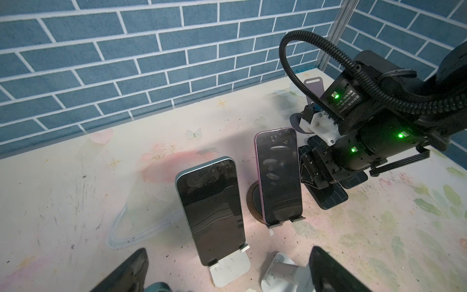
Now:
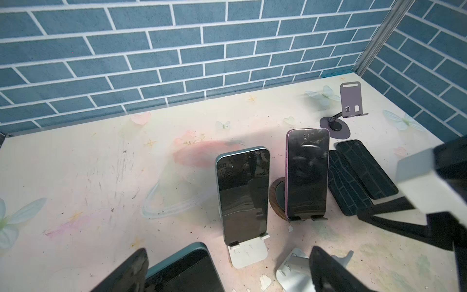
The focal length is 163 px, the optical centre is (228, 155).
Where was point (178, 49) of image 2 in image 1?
[134, 58]
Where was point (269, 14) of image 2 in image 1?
[226, 17]
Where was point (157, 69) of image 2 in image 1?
[114, 82]
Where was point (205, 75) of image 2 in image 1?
[169, 83]
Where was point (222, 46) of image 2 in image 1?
[182, 52]
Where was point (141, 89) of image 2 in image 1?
[99, 105]
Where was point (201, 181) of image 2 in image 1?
[174, 197]
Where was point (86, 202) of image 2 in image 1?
[39, 242]
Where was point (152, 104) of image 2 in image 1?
[114, 120]
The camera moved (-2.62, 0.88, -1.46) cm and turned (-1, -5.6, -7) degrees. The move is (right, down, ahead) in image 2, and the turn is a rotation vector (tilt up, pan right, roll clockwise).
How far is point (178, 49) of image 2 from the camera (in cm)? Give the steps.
Match in image 1: (134, 58)
Lens distortion: small, but non-square pixels can throw off triangulation
Depth ≈ 40.4 cm
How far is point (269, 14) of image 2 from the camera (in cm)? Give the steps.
Match in image 1: (226, 17)
Lens distortion: small, but non-square pixels can throw off triangulation
Depth ≈ 40.8 cm
